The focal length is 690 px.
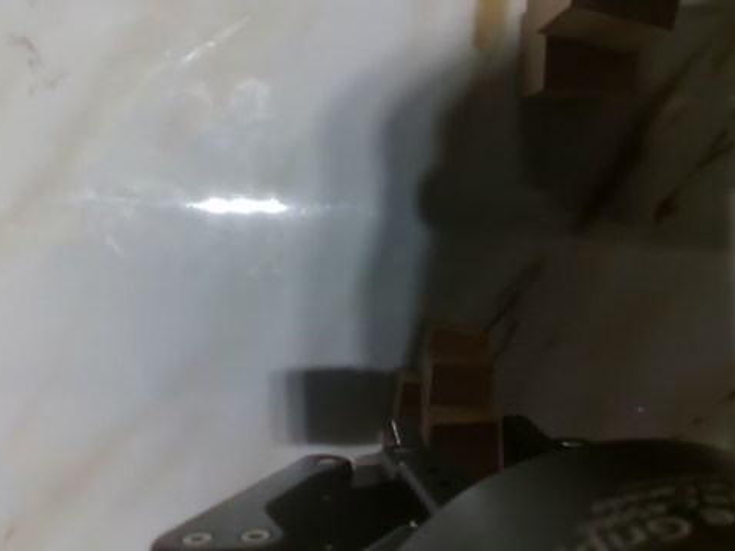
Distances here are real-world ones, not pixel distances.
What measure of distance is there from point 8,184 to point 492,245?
0.571 ft

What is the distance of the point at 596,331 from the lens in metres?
0.262

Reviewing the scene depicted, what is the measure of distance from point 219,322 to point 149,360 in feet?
0.096

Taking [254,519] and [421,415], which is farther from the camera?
[421,415]

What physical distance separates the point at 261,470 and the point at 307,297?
68mm

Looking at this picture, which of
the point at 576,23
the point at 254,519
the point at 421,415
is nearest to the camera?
the point at 254,519

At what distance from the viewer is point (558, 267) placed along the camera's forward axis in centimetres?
25.8

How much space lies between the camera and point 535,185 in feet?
0.833

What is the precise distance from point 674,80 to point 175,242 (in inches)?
7.40

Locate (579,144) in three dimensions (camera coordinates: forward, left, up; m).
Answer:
(0.253, -0.076, 0.047)

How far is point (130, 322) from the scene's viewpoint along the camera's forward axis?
0.817ft

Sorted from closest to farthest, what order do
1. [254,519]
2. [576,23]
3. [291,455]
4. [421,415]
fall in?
[254,519]
[576,23]
[421,415]
[291,455]

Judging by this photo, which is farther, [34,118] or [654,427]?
[654,427]

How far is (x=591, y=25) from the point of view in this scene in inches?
7.93

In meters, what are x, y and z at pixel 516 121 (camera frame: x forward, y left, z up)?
(0.251, -0.053, 0.055)

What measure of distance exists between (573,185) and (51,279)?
191 millimetres

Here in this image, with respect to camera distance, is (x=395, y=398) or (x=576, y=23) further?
(x=395, y=398)

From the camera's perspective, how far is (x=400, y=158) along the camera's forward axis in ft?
0.817

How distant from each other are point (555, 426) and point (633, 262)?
2.67 inches

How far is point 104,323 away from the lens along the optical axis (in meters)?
0.248

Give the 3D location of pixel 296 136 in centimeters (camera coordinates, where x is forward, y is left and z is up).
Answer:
(24.6, 2.5, 4.9)

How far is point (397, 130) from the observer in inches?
9.76

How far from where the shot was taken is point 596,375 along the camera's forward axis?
264mm
